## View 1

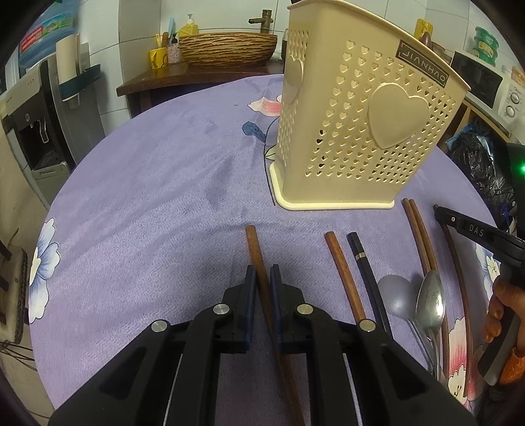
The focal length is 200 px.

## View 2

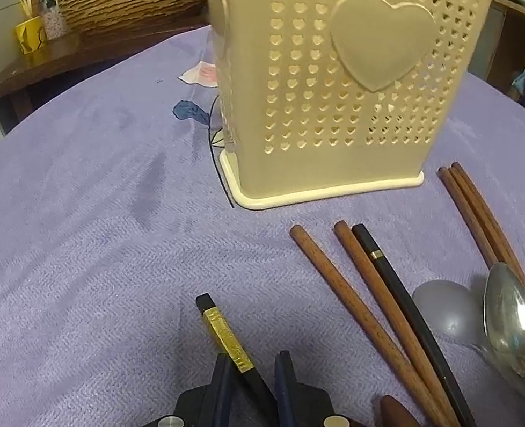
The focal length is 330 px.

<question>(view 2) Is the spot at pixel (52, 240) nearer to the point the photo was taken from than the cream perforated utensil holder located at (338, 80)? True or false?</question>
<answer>false</answer>
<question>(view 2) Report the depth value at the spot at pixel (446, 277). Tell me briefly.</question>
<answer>Close to 15.5 cm.</answer>
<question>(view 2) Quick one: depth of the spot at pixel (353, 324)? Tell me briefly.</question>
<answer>13.4 cm from the camera.</answer>
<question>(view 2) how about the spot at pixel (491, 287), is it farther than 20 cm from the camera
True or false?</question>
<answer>false</answer>
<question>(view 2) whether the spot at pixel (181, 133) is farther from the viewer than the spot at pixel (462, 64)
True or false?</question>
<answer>true</answer>
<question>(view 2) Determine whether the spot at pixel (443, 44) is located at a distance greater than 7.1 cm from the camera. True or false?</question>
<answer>true</answer>
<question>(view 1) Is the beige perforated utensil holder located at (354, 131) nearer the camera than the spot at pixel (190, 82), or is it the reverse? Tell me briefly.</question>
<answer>Closer: the beige perforated utensil holder located at (354, 131)</answer>
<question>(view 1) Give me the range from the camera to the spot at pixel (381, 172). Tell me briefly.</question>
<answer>Looks like 14.3 cm.</answer>
